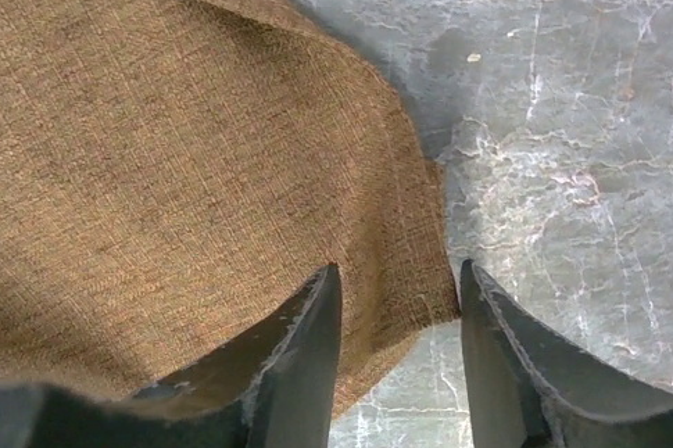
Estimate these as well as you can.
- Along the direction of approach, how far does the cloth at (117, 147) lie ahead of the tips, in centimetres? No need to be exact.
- About 4 centimetres.
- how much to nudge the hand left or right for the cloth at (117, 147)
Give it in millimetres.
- 78 millimetres to the left or so.
